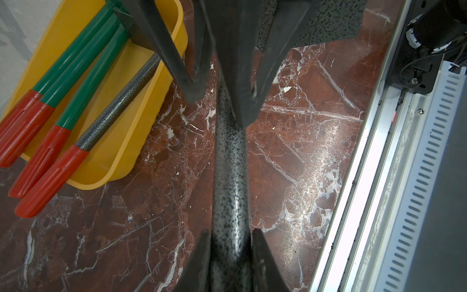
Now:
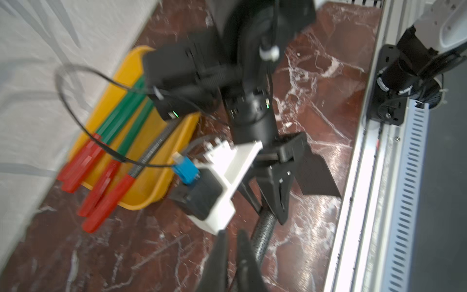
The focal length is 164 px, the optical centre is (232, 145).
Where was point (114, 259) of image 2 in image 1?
[75, 241]
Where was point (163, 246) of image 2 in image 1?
[132, 230]
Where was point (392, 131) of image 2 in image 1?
[415, 101]
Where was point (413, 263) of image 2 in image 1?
[417, 256]
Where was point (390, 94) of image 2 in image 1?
[420, 53]
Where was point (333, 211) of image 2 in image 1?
[331, 195]
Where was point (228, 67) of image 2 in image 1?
out of view
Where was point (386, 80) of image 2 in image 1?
[420, 31]
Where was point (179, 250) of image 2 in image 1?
[151, 234]
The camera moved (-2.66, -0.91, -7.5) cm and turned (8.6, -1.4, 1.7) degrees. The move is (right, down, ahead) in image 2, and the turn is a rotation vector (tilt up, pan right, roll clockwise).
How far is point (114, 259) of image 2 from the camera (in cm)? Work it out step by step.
Same point in image 1: (75, 241)
Lens distortion: small, but non-square pixels can throw off triangulation
Depth ≈ 37.9 cm
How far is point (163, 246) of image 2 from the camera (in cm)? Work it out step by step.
Same point in image 1: (132, 230)
Lens distortion: small, but non-square pixels can throw off triangulation
Depth ≈ 37.2 cm
